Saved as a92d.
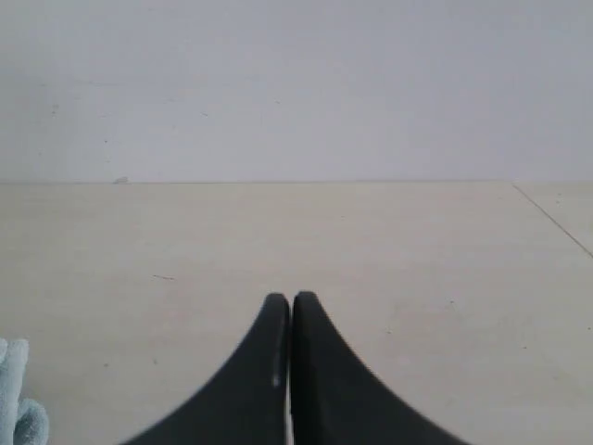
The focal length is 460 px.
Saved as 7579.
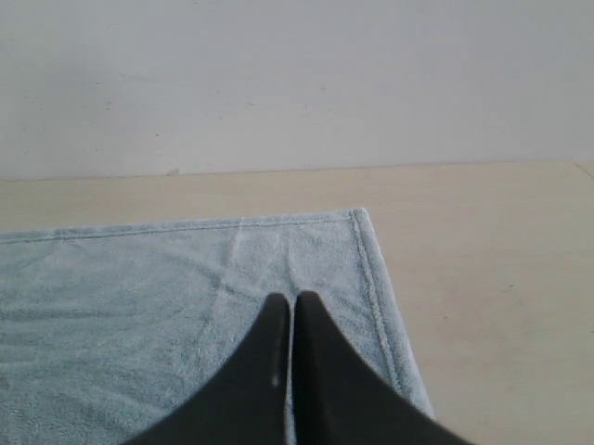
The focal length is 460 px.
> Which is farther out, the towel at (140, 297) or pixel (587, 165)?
pixel (587, 165)
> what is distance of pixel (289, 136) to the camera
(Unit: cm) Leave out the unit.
67.2
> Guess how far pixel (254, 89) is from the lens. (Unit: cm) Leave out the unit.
63.7
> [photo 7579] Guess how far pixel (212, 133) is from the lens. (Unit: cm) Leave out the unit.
67.5
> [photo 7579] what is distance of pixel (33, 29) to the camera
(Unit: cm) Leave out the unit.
60.4
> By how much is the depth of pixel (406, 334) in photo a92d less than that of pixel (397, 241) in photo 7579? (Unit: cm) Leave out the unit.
10.1
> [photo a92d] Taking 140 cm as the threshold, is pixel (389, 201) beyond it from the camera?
nope
